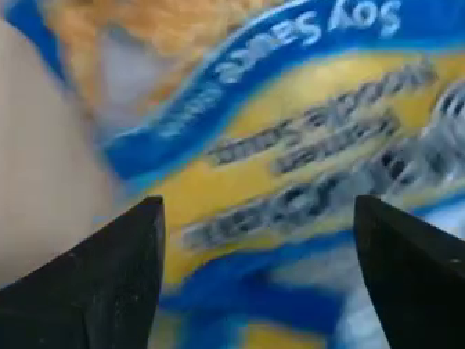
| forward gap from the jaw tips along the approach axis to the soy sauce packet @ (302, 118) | 20 millimetres. |
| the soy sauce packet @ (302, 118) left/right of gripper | Right. |
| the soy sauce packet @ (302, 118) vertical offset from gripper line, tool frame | 17 millimetres up. |
